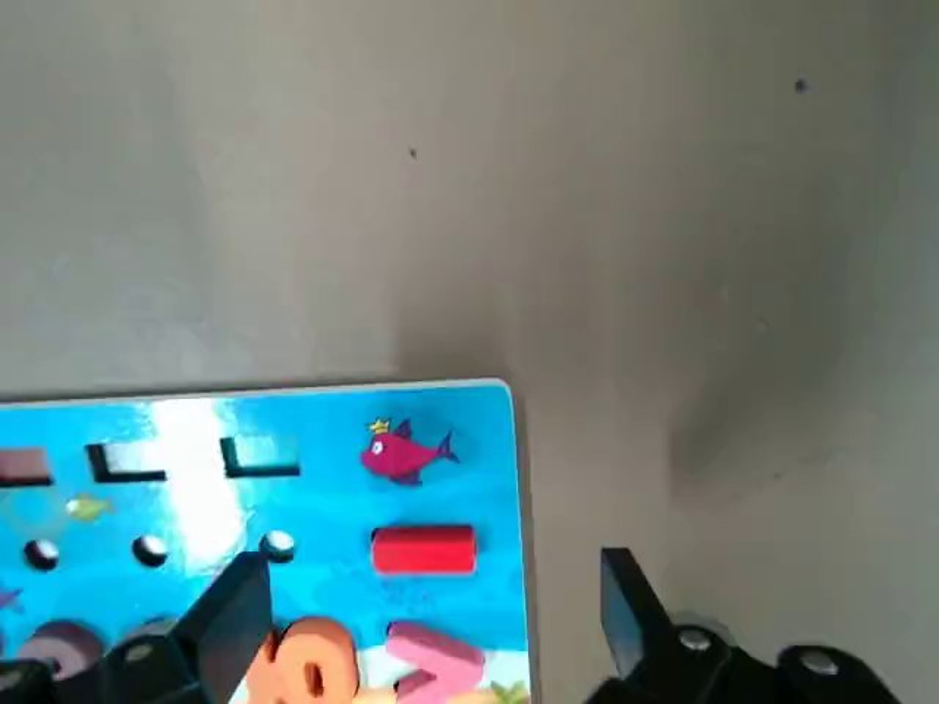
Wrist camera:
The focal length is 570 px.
Input: Is the orange numeral at (x=292, y=662) to your left, gripper-wise?
A: No
B: Yes
Output: B
Input: On which side, left or right, of the fingers is the board at (x=292, y=426)?
A: right
B: left
Output: B
Input: In gripper-forward terms, how far away is the orange numeral at (x=292, y=662) from the tips?
A: 3 centimeters
B: 5 centimeters
Output: A
Input: how far till the fingertips are even with the board at (x=292, y=426)
A: 3 centimeters
B: 5 centimeters
C: 13 centimeters
D: 8 centimeters
Output: A
